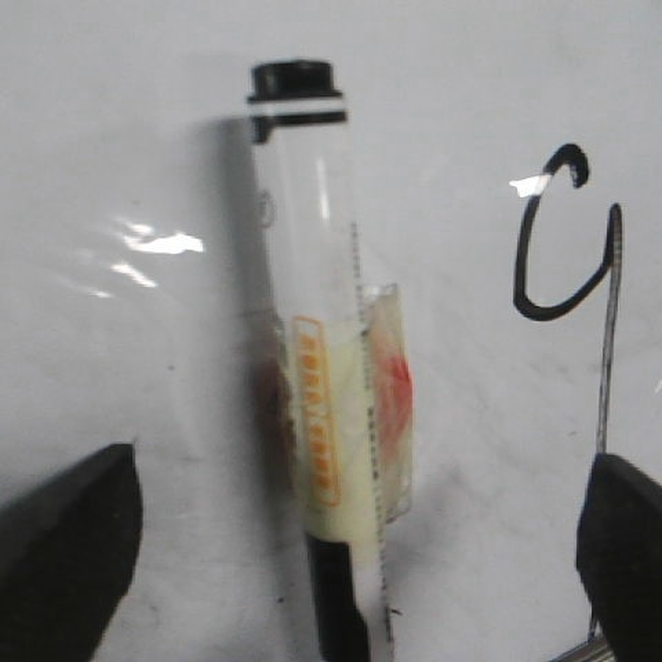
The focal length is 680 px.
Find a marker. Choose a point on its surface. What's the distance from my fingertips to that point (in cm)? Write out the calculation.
Where the fingertips would meet: at (362, 496), depth: about 11.6 cm
Marker: at (301, 130), depth: about 10.3 cm
Forward = object depth - fingertip depth = 10.3 - 11.6 = -1.3 cm
Right of the fingertips: about -0.9 cm
Down from the fingertips: about -5.9 cm
Distance = sqrt(forward^2 + right^2 + down^2) = sqrt((-1.3)^2 + (-0.9)^2 + (-5.9)^2) = 6.1 cm
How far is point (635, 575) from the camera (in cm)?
9.7
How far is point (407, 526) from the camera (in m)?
0.17
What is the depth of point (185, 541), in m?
0.14
